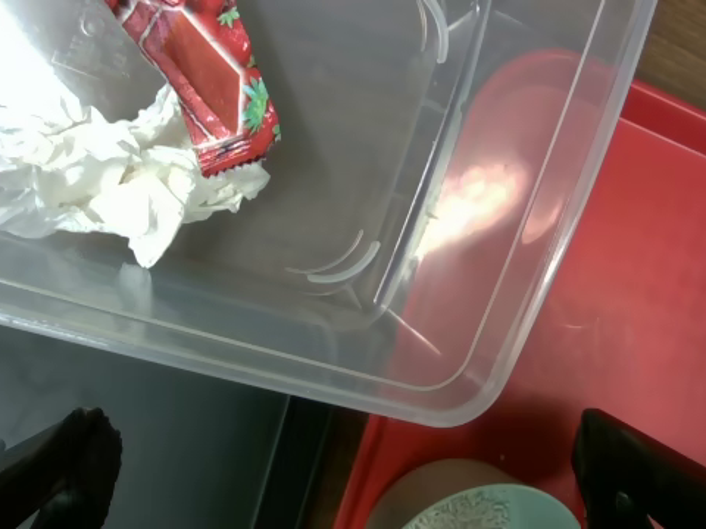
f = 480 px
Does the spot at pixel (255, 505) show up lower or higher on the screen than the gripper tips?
Lower
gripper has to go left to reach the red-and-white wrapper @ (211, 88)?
Yes
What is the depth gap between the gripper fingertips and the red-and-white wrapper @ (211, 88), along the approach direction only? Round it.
11 cm
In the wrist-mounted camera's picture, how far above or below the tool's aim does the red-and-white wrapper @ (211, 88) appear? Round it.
Up by 5 cm
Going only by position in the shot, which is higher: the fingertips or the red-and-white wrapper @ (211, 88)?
The red-and-white wrapper @ (211, 88)
